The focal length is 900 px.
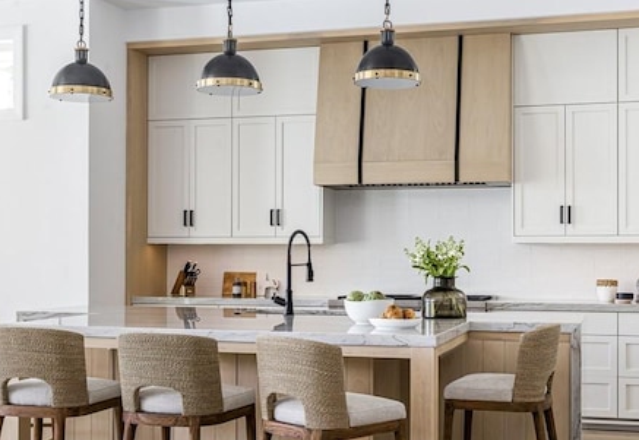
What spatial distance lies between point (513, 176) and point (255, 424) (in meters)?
3.21

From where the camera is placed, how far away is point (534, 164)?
6235mm

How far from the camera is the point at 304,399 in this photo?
3.13 meters

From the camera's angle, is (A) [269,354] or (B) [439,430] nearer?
(A) [269,354]

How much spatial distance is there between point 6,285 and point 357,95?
2860 mm

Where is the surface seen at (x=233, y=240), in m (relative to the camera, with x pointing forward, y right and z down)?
(6.87, -0.65, 0.16)

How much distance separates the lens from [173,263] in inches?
290

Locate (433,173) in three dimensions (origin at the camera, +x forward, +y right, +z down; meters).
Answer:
(6.24, 0.79, -0.33)

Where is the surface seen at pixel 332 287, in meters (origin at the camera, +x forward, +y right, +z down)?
(6.94, 0.10, 0.52)

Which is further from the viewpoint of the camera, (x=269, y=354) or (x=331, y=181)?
(x=331, y=181)

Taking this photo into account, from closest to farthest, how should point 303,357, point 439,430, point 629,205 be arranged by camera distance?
point 303,357 → point 439,430 → point 629,205

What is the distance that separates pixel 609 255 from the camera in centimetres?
639

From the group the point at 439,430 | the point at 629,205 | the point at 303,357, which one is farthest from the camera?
the point at 629,205

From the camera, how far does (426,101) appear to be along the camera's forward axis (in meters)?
6.32

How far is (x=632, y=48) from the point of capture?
239 inches

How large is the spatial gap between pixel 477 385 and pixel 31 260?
3915 mm

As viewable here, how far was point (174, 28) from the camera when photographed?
6.76 meters

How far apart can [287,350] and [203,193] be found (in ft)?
12.9

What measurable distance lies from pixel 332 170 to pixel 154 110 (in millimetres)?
1584

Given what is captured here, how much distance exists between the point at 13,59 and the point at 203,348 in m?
4.02

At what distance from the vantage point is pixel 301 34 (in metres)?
6.49

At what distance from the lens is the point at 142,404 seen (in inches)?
137
